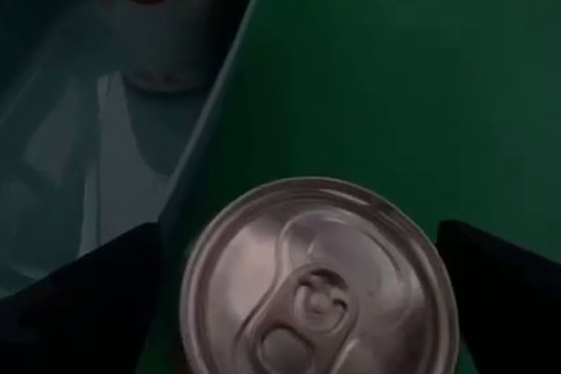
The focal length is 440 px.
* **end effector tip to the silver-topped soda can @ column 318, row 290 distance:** 0.024 meters.
